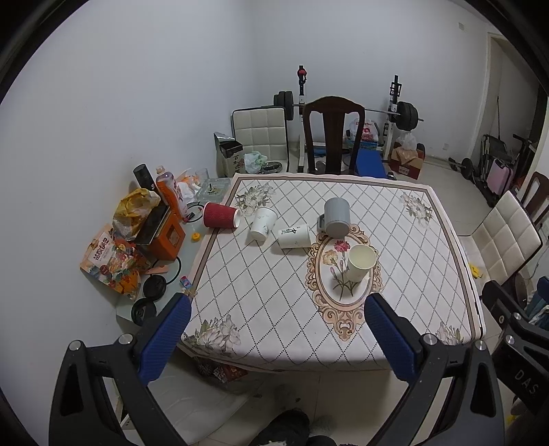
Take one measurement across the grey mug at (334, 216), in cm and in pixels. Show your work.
Physical size ≈ 8.6 cm
Opposite edges: (324, 212), (350, 223)
Apparent size = sqrt((350 - 324)^2 + (223 - 212)^2) = 28 px
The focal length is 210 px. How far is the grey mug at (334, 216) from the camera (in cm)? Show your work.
Distance from the camera = focal length * physical size / apparent size = 210 * 8.6 / 28 = 64.5 cm
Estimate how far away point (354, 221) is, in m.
0.68
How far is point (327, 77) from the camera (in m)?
1.76
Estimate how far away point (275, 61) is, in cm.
168.1
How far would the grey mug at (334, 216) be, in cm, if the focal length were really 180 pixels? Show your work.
Distance from the camera = focal length * physical size / apparent size = 180 * 8.6 / 28 = 55.3 cm
